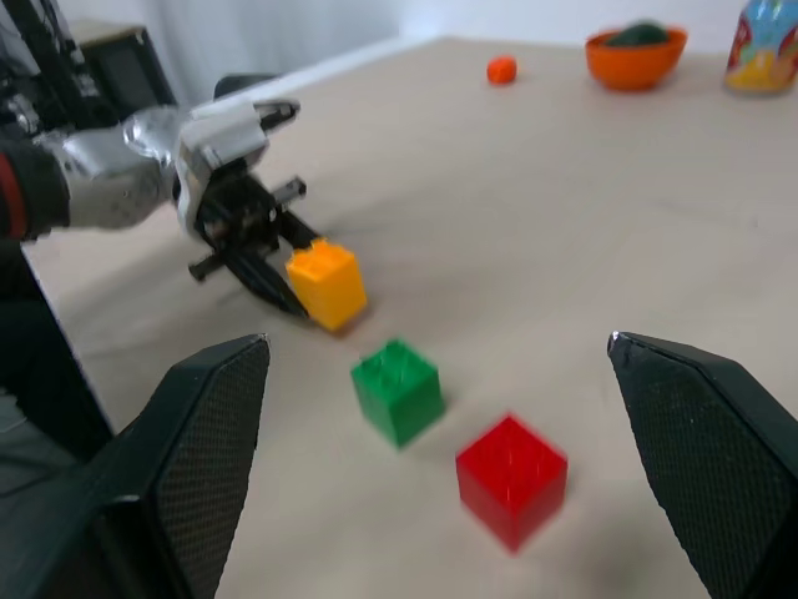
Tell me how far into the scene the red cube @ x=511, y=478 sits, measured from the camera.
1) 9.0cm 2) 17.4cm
2
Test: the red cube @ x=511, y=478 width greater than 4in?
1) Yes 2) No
2
